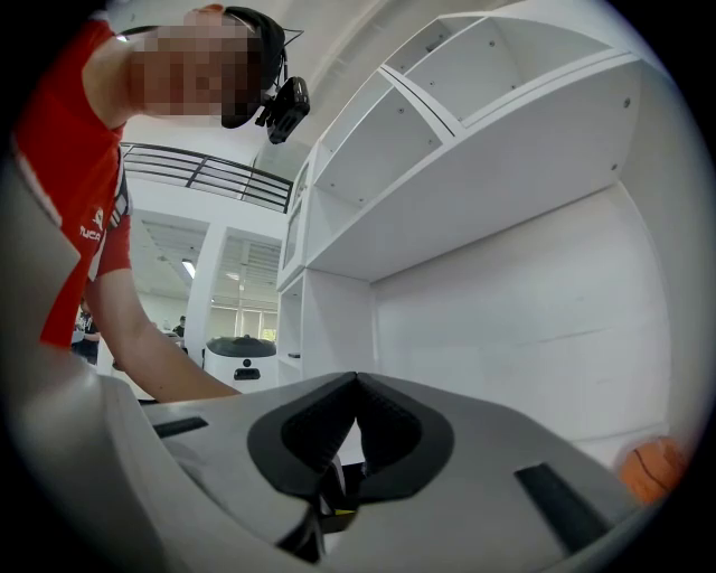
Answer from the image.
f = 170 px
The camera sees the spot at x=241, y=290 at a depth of 3348 millimetres.
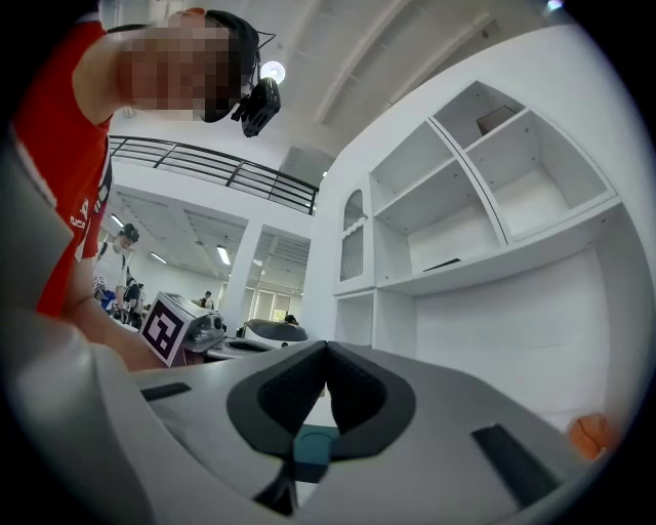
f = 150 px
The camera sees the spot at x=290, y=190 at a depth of 2693 millimetres.
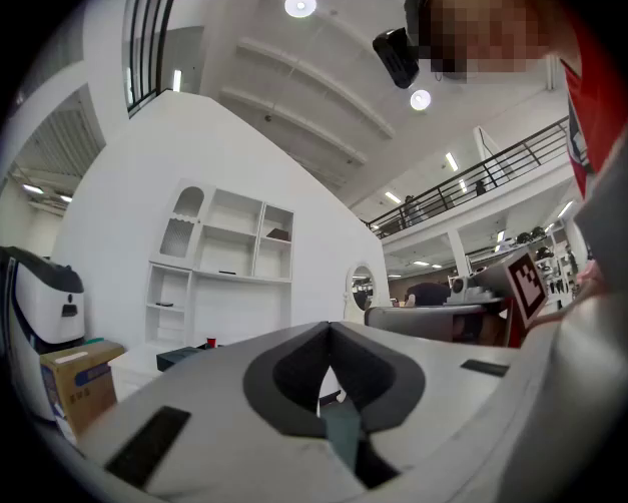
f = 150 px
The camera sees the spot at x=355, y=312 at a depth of 1653 millimetres.
